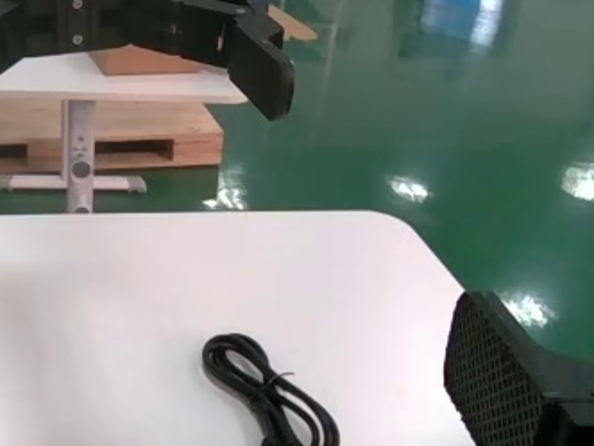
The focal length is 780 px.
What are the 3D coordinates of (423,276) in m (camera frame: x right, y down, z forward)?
(0.125, 0.056, 0.836)

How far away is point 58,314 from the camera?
0.731m

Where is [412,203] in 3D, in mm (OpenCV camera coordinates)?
(368, -62, 2702)

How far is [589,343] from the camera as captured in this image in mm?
2158

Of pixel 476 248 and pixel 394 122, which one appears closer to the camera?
pixel 476 248

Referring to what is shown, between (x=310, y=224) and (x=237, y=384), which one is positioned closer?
(x=237, y=384)

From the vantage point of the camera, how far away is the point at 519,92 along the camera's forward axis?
142.59 inches

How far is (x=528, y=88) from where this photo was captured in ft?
12.093

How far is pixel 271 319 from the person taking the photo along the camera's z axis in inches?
29.63

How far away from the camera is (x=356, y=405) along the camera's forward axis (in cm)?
66.5

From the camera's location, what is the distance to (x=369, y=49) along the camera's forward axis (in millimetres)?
3996

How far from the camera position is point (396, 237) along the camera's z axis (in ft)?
2.940

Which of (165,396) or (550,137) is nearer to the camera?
(165,396)

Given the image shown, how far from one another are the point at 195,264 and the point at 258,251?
72 mm

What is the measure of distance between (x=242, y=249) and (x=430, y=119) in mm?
2548

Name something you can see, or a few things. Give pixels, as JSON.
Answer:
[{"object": "power cord", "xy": [274, 420]}]

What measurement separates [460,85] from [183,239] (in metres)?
2.980

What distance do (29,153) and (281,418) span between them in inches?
84.22
